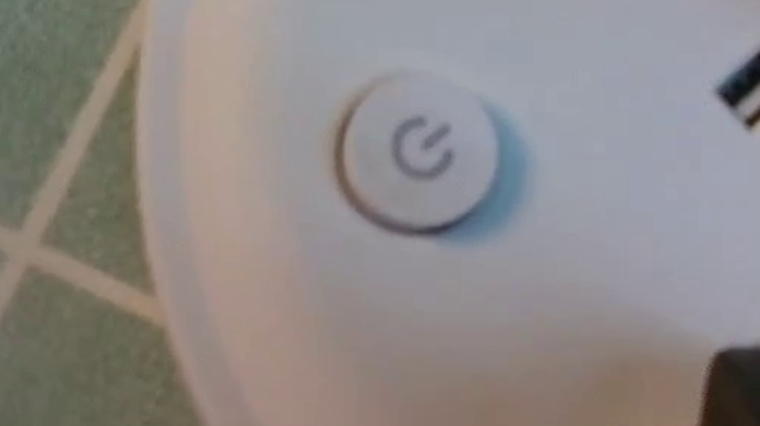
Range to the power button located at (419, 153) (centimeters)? Looks like 13.0 centimeters.
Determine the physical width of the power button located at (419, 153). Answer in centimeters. Maybe 1.5 centimeters.
